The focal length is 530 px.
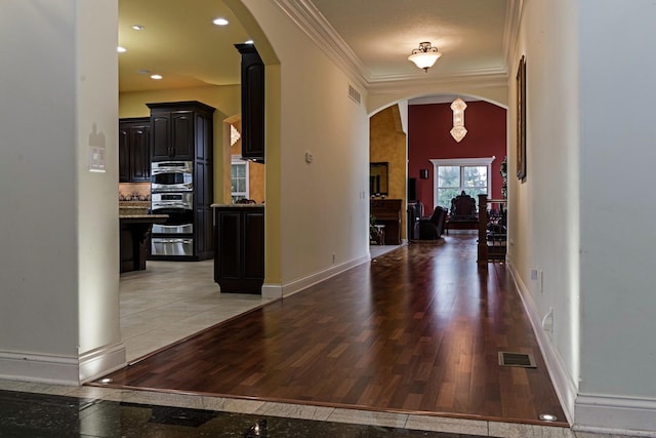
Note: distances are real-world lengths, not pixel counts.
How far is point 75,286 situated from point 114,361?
1.61ft

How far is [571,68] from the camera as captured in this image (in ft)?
7.14

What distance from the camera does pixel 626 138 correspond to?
1957mm

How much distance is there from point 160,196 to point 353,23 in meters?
4.93

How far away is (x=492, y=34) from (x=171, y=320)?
17.3 feet

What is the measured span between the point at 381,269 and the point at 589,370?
225 inches

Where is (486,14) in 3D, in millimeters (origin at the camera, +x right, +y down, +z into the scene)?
(1814, -2336, 6090)

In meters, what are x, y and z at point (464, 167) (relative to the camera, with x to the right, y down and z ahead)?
(4.43, -1.66, 17.22)

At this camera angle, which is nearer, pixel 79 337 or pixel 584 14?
pixel 584 14

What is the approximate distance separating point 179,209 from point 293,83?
4.56 meters

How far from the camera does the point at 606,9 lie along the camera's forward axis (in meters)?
1.97

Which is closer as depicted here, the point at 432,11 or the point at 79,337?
the point at 79,337

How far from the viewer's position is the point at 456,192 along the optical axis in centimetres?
1744

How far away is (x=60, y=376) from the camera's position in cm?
262

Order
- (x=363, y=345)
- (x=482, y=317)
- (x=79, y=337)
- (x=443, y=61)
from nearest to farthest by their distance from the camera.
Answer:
(x=79, y=337)
(x=363, y=345)
(x=482, y=317)
(x=443, y=61)

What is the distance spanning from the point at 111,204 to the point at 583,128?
89.4 inches

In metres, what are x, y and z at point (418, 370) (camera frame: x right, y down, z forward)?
(0.48, 0.80, 2.82)

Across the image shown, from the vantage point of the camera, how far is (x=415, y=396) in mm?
2414

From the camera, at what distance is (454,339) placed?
11.6ft

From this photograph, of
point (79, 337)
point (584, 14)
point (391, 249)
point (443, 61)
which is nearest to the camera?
point (584, 14)

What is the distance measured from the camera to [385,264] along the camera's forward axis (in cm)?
841

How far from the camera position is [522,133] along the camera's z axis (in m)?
5.12

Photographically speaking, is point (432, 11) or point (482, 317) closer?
point (482, 317)
